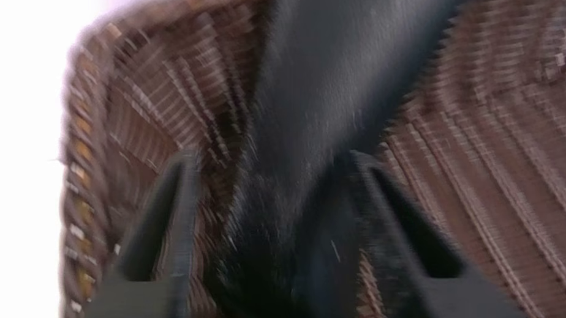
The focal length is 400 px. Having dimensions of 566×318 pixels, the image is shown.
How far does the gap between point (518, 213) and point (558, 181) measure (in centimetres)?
2.9

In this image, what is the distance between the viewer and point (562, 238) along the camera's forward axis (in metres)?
0.205

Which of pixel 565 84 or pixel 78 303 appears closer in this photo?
pixel 78 303

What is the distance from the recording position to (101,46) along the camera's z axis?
0.505 feet

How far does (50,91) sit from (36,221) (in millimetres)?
90

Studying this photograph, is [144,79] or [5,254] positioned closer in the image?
[144,79]

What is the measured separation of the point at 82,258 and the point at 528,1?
0.222 meters

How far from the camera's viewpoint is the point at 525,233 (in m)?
0.207

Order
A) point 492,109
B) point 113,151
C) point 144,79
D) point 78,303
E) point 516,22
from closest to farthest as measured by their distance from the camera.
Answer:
point 78,303
point 113,151
point 144,79
point 516,22
point 492,109

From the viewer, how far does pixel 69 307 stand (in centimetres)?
10.6

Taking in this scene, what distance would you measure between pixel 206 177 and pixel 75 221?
10.1 centimetres

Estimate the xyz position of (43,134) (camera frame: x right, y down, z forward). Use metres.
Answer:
(-0.147, -0.015, 0.228)

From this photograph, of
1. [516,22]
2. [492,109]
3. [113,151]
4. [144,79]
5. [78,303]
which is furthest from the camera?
[492,109]

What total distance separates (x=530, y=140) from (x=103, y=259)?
0.226m

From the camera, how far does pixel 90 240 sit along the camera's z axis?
0.117 meters

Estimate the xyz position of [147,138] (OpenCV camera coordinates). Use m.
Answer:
(-0.058, -0.009, 0.164)

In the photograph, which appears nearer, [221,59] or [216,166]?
[221,59]

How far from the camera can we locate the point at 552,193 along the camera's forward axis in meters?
0.216

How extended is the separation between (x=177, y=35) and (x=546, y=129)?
0.671 ft

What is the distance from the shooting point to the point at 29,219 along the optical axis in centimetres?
23.6

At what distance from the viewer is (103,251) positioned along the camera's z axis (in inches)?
4.56

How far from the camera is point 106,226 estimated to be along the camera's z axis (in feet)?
0.394

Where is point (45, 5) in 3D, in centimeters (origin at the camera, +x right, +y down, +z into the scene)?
(-10.1, -6.5, 15.9)
